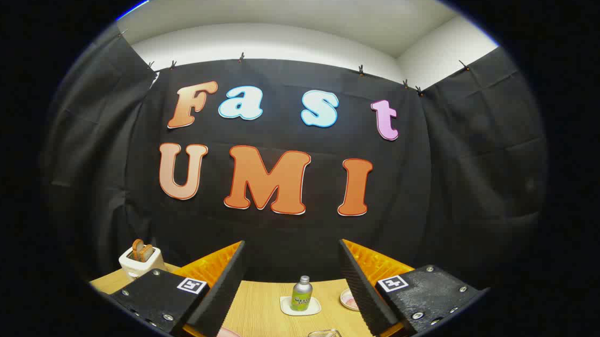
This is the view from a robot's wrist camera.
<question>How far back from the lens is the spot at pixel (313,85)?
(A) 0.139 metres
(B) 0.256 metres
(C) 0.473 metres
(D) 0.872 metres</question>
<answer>D</answer>
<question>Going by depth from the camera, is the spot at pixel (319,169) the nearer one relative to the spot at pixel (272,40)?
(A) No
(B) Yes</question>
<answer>B</answer>
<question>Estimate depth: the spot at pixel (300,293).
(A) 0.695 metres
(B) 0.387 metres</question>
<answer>B</answer>
